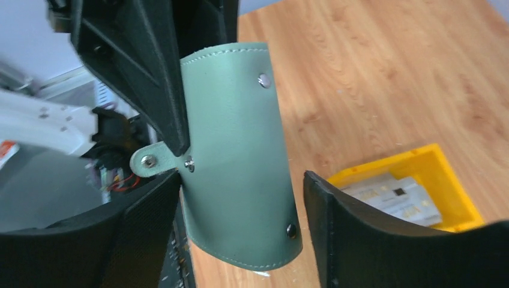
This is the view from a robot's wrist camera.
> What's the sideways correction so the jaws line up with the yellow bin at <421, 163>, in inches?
right: 10.5
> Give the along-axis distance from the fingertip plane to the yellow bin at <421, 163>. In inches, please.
5.9
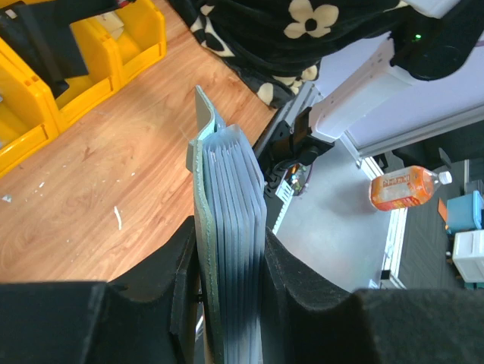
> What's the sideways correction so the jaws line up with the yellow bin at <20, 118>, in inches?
left: 10.7
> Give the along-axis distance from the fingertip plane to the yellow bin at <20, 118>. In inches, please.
9.4
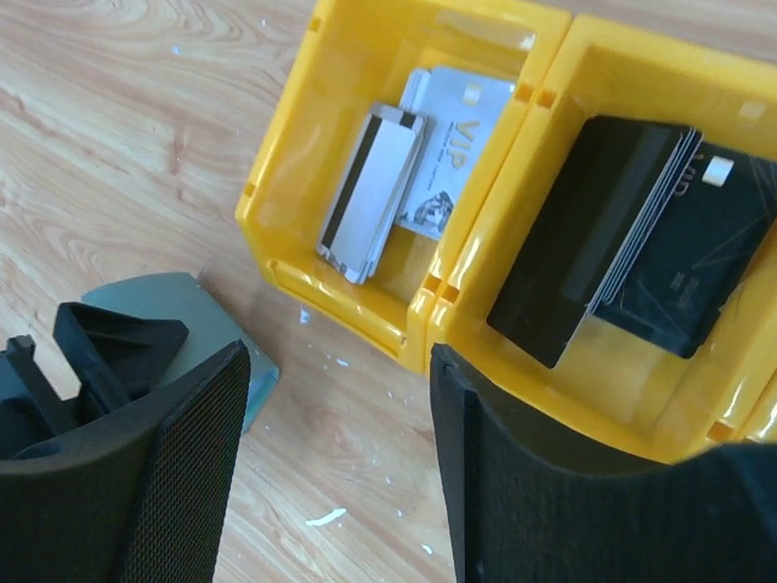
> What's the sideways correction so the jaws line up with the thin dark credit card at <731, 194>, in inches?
right: 6.6
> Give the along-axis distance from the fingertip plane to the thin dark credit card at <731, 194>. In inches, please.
3.8
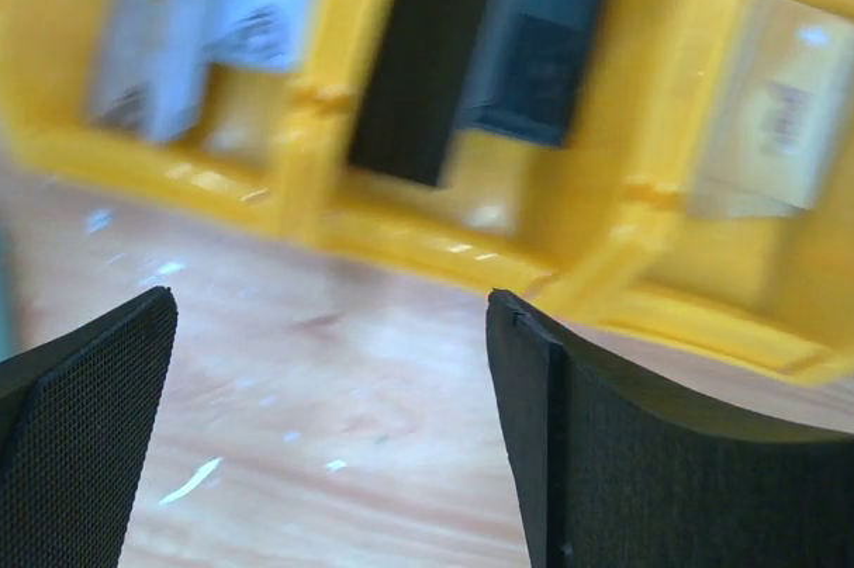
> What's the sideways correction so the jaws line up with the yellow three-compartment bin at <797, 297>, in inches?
right: 8.3
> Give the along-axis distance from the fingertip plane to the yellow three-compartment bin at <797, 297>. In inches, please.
2.9
